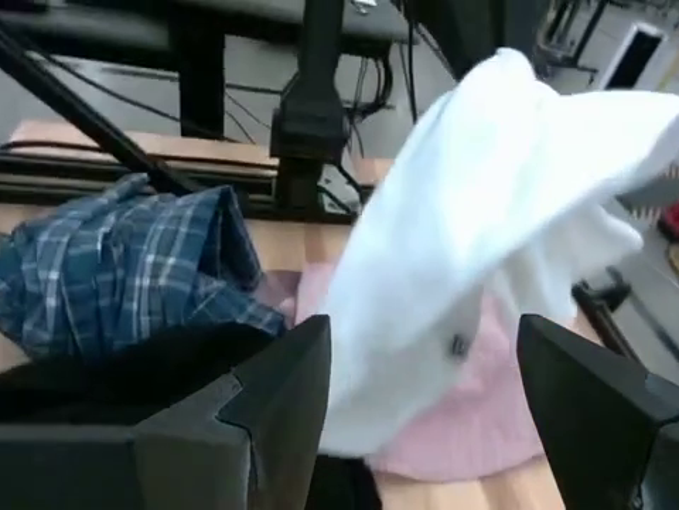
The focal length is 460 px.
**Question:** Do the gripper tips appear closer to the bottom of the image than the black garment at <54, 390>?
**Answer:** No.

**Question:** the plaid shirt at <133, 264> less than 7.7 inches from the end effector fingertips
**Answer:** No

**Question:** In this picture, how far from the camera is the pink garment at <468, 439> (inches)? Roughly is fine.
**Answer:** Its depth is about 17 inches.

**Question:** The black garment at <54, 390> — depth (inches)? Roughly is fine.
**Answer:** Estimated at 11 inches.

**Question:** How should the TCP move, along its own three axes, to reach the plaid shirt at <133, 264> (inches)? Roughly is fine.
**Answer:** It's 8 inches left, 3 inches down and 9 inches forward in the gripper's frame.

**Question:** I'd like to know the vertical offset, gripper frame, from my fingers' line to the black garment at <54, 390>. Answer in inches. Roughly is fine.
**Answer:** Looks like 5 inches down.

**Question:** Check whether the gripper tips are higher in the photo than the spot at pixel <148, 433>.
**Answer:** Yes.

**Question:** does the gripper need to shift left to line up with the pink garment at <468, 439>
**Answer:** No

